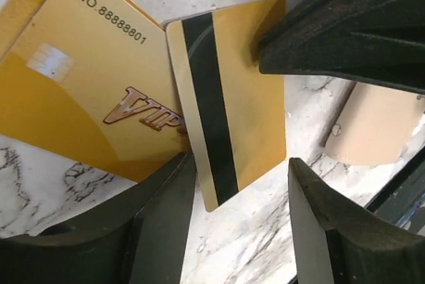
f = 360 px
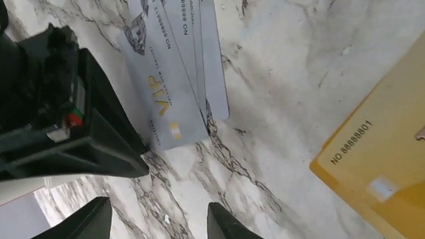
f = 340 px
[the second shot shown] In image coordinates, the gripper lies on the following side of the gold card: left.
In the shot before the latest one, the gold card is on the left.
